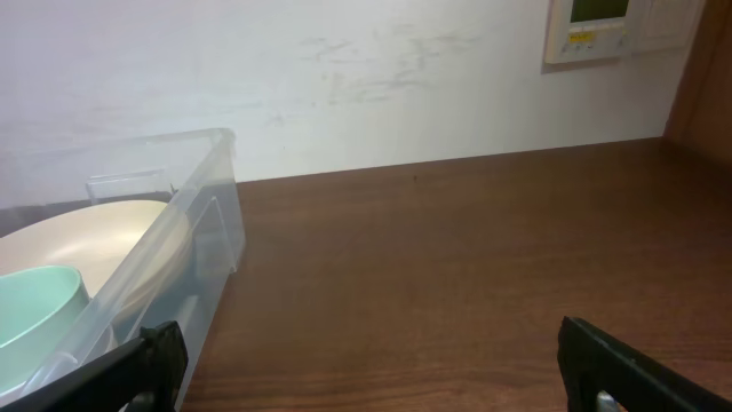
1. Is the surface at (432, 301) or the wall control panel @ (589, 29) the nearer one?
The surface at (432, 301) is in front.
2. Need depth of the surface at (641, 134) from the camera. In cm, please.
It's 62.0 centimeters away.
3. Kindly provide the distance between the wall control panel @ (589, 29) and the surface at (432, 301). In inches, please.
~18.4 inches
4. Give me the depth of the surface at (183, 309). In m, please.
Looks like 0.289 meters.
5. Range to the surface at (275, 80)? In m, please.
About 0.550 meters from the camera.
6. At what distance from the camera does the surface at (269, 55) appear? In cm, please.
About 53.2 centimeters.
